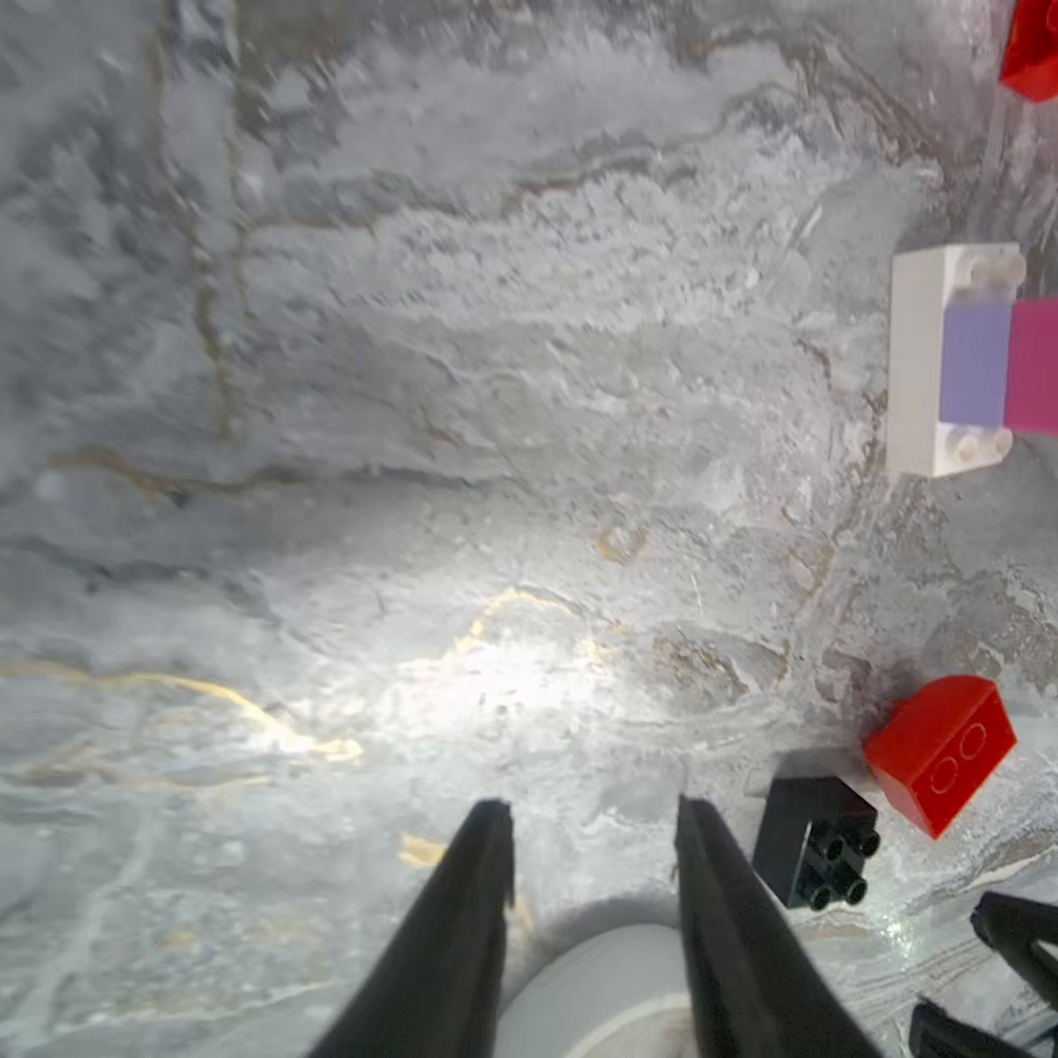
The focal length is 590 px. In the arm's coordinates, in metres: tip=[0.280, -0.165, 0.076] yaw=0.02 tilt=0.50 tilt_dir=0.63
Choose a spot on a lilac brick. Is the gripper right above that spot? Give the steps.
Lilac brick: at (977, 321)
Going straight down, the gripper lands at: (492, 658)
Error right in the image ≈ 0.130 m
Error up in the image ≈ 0.082 m
Image right, in the arm's axes = (cos(yaw), sin(yaw)) = (cos(0.02), sin(0.02)) = (1.000, 0.020)
Image up, in the arm's axes = (-sin(yaw), cos(yaw)) = (-0.020, 1.000)
Move = error right × image right + error up × image up = 0.130 × (1.000, 0.020) + 0.082 × (-0.020, 1.000) = (0.128, 0.085) m
Goal = tip + move = (0.280, -0.165) + (0.128, 0.085) = (0.408, -0.080) m
Distance to move = √(0.128² + 0.085²) = 0.154 m
Lined up (within 0.02 m)? 0.154 ≥ 0.02, so no
